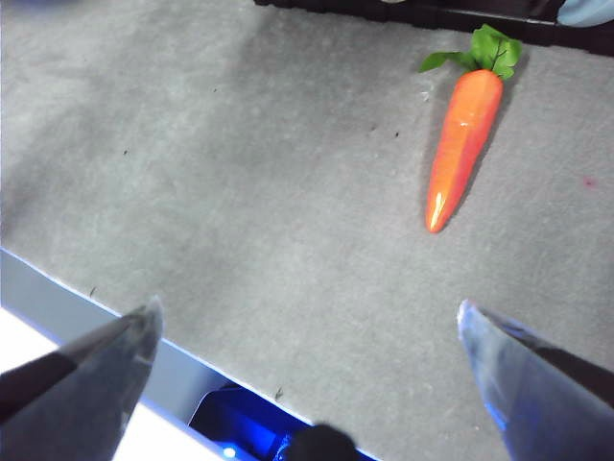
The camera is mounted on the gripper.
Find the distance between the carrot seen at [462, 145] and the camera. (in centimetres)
Roughly 34.5 centimeters.

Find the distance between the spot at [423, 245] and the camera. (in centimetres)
Roughly 35.4 centimeters.

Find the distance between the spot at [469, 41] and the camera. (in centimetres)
Roughly 41.6 centimeters.

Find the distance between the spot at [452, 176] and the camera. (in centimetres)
Roughly 34.3 centimeters.

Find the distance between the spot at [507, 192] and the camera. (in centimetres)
Roughly 35.1 centimeters.

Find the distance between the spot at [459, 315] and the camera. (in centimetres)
Roughly 32.7 centimeters.

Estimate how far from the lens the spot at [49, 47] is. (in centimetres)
Roughly 59.9 centimeters.

